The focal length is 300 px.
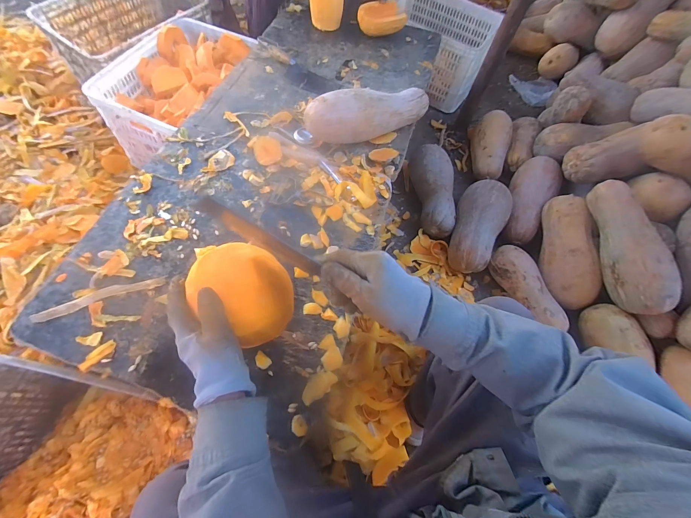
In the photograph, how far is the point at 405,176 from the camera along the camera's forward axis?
1210 mm

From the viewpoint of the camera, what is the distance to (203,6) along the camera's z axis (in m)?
1.137

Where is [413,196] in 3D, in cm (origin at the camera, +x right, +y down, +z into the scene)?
(26.1, -23.9, 115.6)

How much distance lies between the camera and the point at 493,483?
421 mm

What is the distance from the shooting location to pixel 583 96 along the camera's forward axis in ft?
3.461

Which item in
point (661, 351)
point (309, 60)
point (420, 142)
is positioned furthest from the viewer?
point (420, 142)

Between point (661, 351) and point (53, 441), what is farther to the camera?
point (661, 351)

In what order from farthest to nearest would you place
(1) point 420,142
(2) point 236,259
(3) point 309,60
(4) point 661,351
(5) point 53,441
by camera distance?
(1) point 420,142
(3) point 309,60
(4) point 661,351
(5) point 53,441
(2) point 236,259

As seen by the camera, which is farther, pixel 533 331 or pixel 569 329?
pixel 569 329

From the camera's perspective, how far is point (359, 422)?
74.1cm

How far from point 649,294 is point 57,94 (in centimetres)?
209.3

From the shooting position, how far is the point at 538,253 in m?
1.043

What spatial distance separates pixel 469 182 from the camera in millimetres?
1223

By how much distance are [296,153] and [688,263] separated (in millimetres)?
1123

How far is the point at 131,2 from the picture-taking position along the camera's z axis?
4.008ft

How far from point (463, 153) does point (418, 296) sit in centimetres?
118.2

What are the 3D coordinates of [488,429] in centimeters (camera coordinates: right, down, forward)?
(21.4, 25.5, 45.1)

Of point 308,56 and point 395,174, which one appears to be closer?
point 395,174

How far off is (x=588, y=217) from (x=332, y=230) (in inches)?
32.02

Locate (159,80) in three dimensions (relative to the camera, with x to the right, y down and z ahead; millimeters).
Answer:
(-583, -560, 944)

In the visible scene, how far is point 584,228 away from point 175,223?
115.4cm

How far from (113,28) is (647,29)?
7.421 ft

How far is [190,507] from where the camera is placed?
1.034 ft
